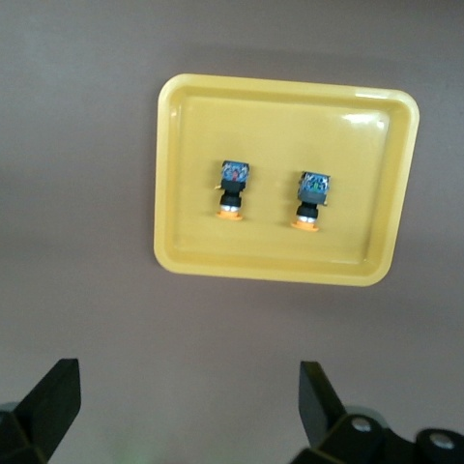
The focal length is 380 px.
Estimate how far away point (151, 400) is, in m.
0.61
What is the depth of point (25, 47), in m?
0.48
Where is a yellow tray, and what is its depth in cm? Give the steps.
Position in the image: (352, 134)
Edge pixels: (156, 171), (404, 189)
Size in the image = sqrt((404 - 156)**2 + (189 - 171)**2) = 249 px
True size ~ 33.1 cm
Distance from the camera = focal length * true size / size in the image = 380 * 33.1 / 249 = 50.5 cm
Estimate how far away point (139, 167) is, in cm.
51.9
